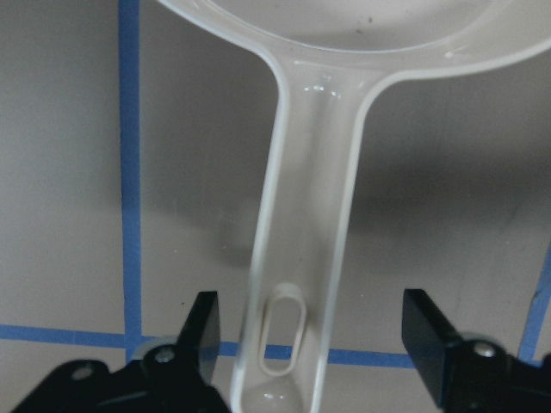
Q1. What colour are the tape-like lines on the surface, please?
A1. The lines are blue.

Q2. What is the distance between the camera and the spot @ [303, 216]?
A2. Around 14.7 cm.

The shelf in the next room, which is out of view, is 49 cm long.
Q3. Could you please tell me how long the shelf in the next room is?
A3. It is 49 cm long.

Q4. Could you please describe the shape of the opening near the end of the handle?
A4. It is a narrow, elongated oval.

Q5. Please compute the straight-line distance between the spot @ [303, 216] and the spot at [480, 80].
A5. roughly 12.7 cm

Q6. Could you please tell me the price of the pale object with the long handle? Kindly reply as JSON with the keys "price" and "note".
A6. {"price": null, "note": "The price can't be told from the photo."}

